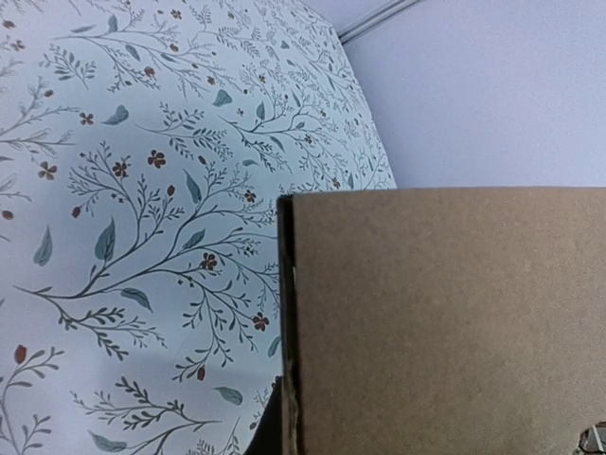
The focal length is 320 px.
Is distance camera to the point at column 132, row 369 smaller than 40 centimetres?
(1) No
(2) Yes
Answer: 2
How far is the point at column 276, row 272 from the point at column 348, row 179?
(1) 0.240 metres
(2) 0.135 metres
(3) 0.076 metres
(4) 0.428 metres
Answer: 1
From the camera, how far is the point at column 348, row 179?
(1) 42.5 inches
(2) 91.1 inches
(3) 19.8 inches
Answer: 3
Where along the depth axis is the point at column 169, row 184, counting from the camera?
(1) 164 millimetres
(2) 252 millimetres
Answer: 2
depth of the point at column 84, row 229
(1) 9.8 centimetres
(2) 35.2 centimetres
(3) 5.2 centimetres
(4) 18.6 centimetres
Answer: 4
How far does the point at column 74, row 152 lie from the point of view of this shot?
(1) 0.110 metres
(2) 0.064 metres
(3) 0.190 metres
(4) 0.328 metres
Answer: 3
